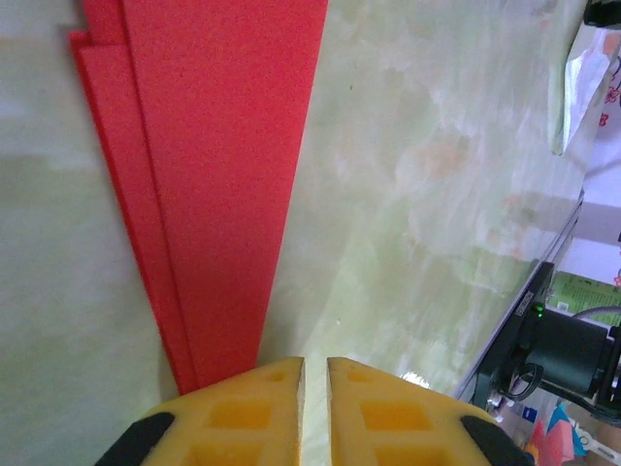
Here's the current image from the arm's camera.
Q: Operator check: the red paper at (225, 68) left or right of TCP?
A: Left
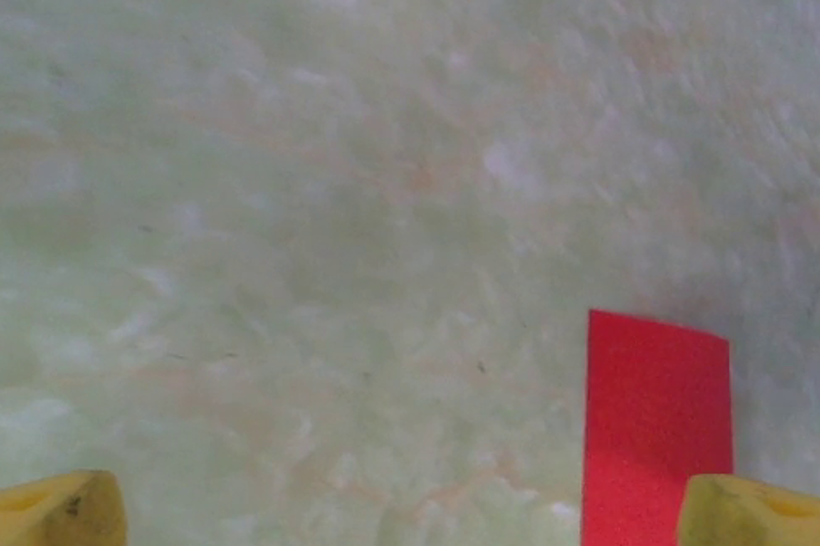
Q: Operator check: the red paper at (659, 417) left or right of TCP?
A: Right
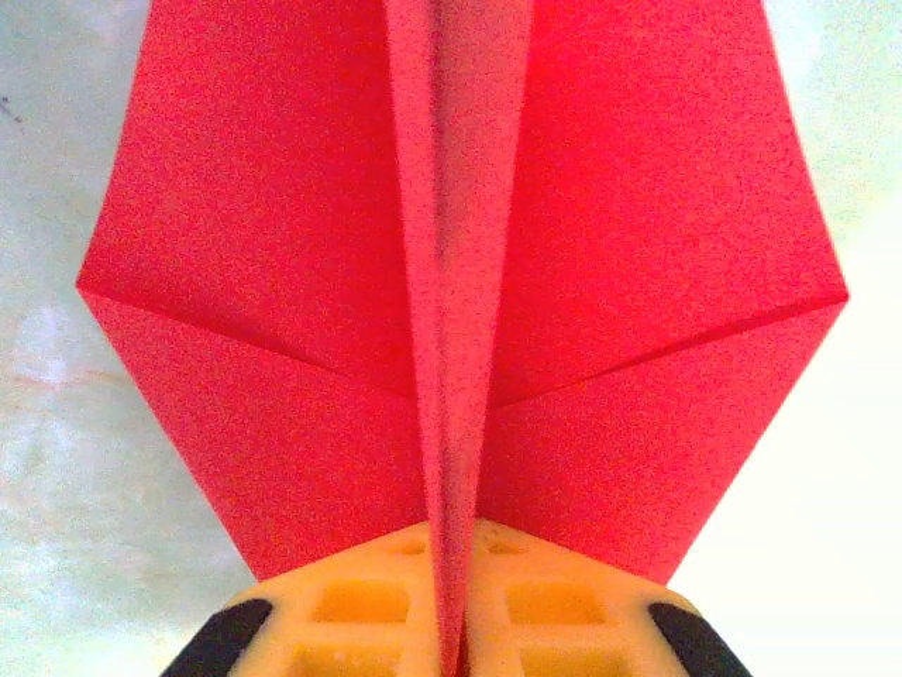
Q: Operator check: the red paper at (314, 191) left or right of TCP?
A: Left
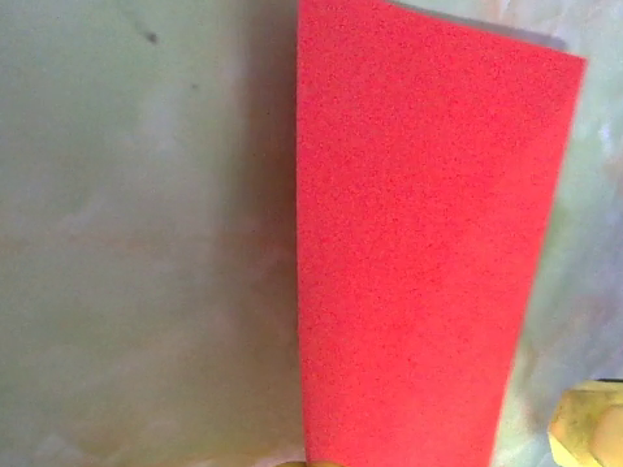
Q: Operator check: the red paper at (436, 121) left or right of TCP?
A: Right
